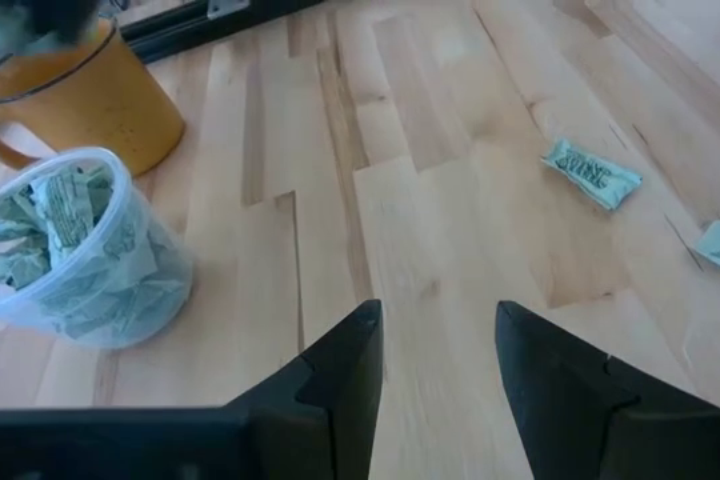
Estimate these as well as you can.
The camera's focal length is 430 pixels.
Estimate the straight-line distance from the gripper tips to the orange mug located at 82,94. Report lengths in mm. Reply in plain English. Approximately 333 mm.
